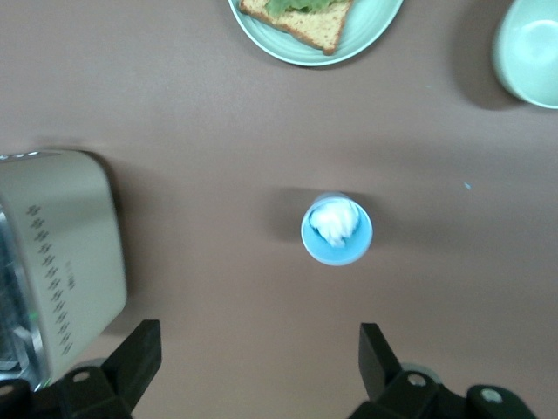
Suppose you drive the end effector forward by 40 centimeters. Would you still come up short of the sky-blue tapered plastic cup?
no
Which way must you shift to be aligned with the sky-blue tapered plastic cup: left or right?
right
